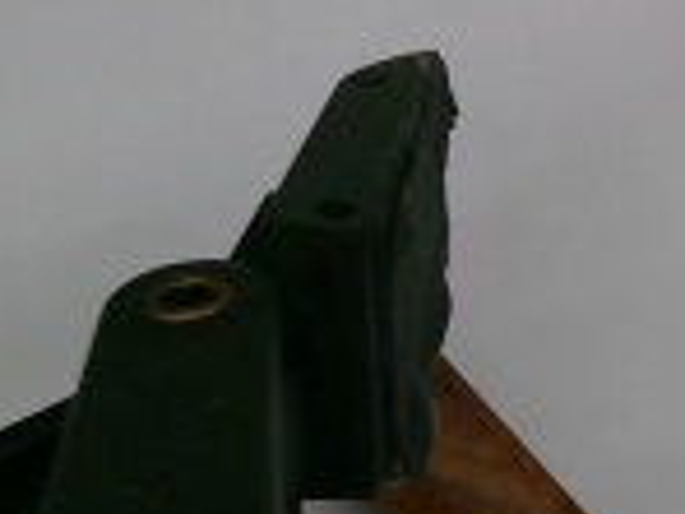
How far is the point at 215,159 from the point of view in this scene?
0.742 feet

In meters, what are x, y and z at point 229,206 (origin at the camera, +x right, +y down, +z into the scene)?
(-0.023, -0.011, 0.222)

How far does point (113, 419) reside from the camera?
0.224 ft

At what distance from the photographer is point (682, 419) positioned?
0.20 meters

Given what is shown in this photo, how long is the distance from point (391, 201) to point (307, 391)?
0.054 ft

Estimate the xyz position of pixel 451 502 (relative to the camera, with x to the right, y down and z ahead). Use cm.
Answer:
(1.9, 4.1, 17.6)

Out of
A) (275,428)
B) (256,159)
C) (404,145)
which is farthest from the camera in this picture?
(256,159)

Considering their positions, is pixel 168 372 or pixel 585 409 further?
pixel 585 409

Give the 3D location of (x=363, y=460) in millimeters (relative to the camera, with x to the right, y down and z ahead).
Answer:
(2, 17, 87)

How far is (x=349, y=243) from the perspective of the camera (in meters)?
0.08

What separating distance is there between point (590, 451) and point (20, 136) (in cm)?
13.5

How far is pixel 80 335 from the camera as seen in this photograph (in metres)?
0.21

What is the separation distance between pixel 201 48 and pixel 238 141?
2.6cm

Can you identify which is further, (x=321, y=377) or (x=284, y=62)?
(x=284, y=62)

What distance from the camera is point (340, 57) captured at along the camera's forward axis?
237 mm

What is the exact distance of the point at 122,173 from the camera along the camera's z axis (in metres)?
0.23

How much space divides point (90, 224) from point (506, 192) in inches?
3.41

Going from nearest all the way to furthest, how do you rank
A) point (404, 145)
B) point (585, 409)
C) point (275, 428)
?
point (275, 428), point (404, 145), point (585, 409)

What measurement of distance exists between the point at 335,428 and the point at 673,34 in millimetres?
190

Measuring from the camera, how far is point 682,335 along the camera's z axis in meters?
0.21

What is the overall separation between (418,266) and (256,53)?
6.10 inches

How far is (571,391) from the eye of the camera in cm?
20.6
